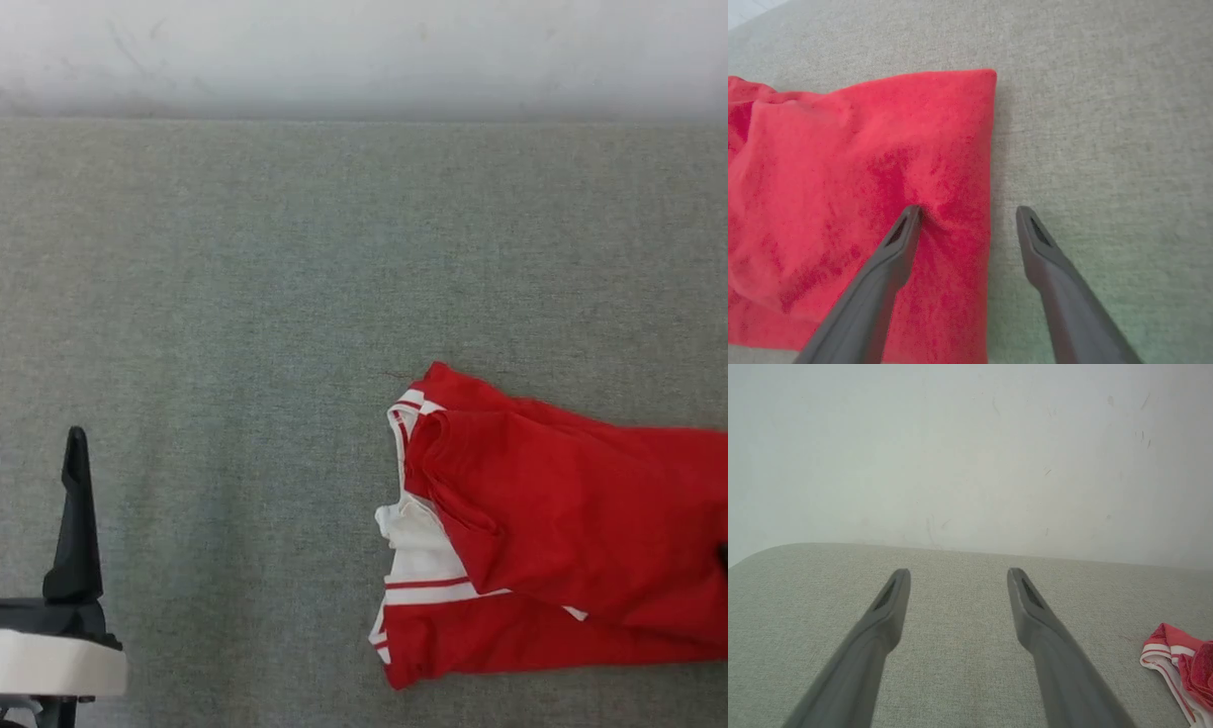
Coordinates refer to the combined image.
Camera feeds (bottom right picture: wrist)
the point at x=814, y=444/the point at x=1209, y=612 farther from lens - The point at x=814, y=444.
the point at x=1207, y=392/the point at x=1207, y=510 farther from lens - The point at x=1207, y=510.
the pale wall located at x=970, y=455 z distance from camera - 471 mm.
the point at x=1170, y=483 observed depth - 495 mm.
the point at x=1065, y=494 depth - 510 mm.
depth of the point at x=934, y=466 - 485 mm.
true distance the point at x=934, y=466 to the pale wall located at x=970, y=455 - 75 mm.
